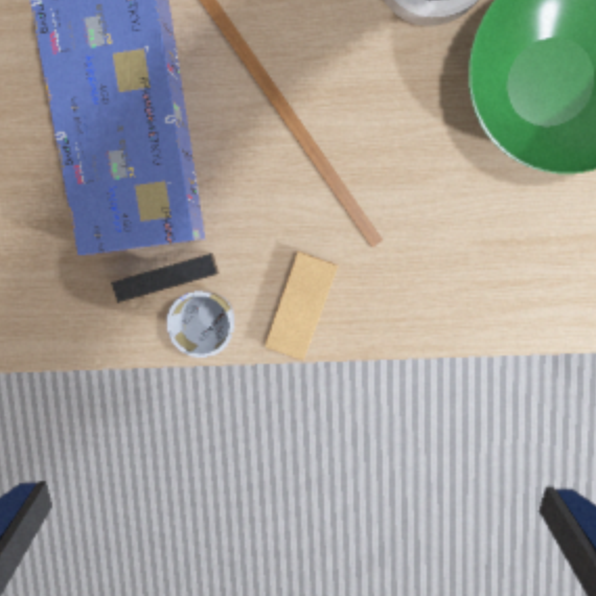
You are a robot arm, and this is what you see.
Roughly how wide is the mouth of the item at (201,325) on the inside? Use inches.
Roughly 1.8 inches
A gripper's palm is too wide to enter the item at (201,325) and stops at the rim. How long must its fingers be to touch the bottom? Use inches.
Roughly 2.2 inches
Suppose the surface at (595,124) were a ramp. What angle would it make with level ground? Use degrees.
Roughly 34 degrees
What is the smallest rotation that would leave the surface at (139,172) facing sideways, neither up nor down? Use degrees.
Roughly 90 degrees
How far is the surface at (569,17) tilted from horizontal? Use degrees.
Roughly 32 degrees
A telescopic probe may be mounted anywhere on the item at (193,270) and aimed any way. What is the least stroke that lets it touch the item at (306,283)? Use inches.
Roughly 2.3 inches
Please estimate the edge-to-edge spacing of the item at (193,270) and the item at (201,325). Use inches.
Roughly 0.5 inches
